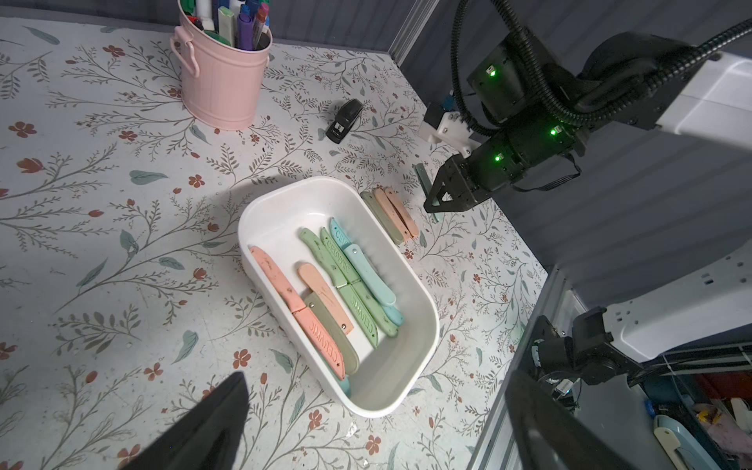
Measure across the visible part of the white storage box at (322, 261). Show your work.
Actual span ≈ 24.6 cm
Opposite edges: (274, 191), (409, 389)
Span in the image = √((409 − 274)² + (389 − 191)²) = 240 px
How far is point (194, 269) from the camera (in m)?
0.276
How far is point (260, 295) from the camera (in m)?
0.299
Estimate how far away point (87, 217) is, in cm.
24.9
